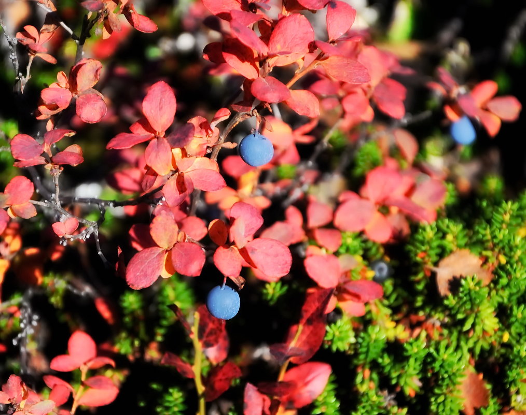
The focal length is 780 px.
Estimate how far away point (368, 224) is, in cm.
22.9
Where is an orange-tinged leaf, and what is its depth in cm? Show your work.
Pixel: (459, 269)
Opposite edges: (437, 274), (482, 264)
Size in the image = sqrt((482 - 437)^2 + (274 - 264)^2) = 46 px
True size: about 1.3 cm
Distance = focal length * true size / size in the image = 780 * 1.3 / 46 = 22.0 cm
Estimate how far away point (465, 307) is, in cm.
20.3
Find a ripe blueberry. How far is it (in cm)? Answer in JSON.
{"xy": [256, 149], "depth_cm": 18.2}
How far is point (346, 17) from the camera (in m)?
0.18
